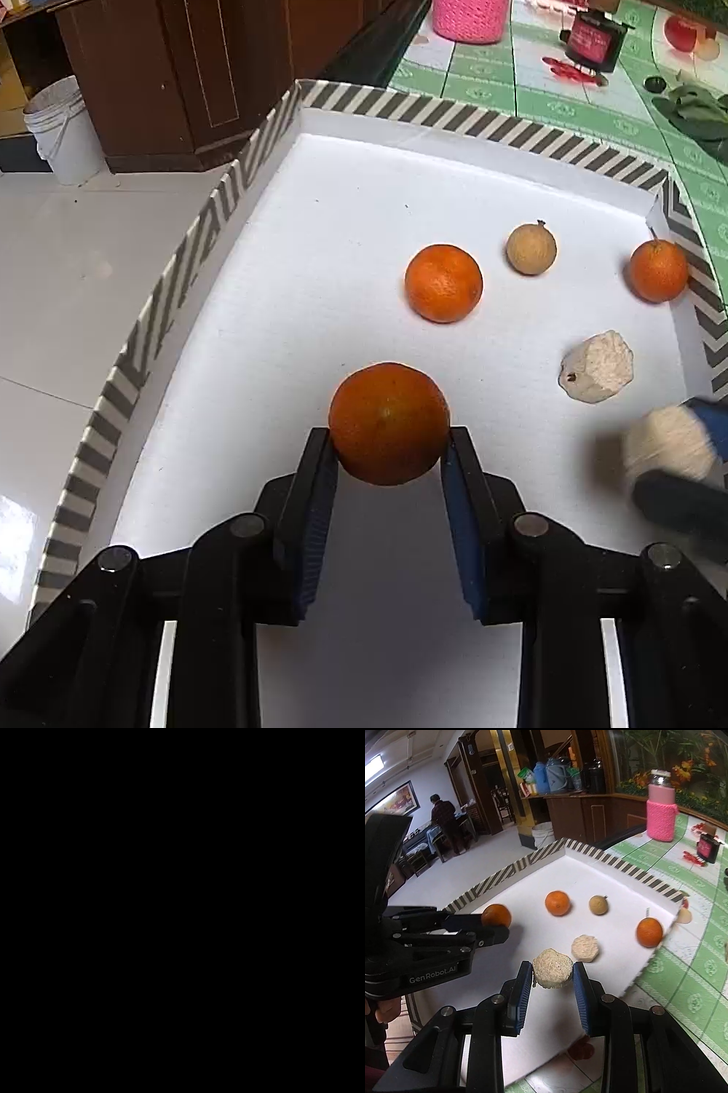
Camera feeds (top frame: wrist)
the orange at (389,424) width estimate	3 cm.
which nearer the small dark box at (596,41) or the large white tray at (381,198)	The large white tray.
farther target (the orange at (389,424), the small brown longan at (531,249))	The small brown longan.
